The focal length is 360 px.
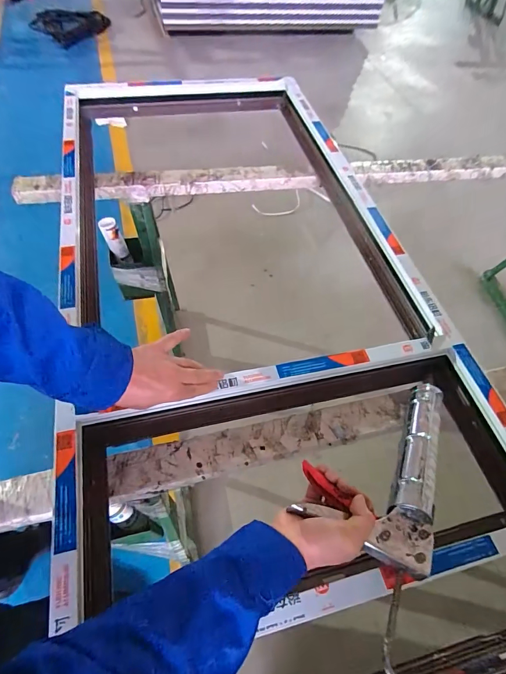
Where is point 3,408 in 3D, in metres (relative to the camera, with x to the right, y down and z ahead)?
(-1.025, 0.306, 1.510)

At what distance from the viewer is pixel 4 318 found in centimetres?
35.7

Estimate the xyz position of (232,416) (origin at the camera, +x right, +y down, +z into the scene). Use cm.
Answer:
(-3.3, 13.6, 59.4)

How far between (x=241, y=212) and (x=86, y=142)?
3.795ft

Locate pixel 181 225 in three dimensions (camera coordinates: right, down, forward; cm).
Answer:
(-39.9, -60.4, 215.3)

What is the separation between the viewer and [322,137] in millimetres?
1078

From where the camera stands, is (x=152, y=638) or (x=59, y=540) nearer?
(x=152, y=638)

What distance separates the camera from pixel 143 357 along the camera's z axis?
1.541 ft

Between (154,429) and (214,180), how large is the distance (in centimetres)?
70.6

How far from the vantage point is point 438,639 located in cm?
99.9

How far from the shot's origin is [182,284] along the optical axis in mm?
1955

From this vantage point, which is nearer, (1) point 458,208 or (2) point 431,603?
(2) point 431,603

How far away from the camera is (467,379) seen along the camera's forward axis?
0.595 meters

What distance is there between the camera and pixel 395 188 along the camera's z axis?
2304 millimetres

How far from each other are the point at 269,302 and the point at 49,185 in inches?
46.53

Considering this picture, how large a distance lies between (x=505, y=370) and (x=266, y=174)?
0.762m

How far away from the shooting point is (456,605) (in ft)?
3.616

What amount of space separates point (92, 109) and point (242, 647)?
1.357 meters

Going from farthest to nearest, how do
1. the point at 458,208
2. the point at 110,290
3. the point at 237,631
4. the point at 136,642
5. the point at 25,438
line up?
the point at 458,208 → the point at 25,438 → the point at 110,290 → the point at 237,631 → the point at 136,642

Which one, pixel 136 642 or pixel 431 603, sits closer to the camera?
pixel 136 642

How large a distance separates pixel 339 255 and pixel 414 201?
537 millimetres

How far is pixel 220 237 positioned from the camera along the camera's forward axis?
216.2 centimetres

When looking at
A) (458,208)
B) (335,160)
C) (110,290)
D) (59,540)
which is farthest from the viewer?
(458,208)
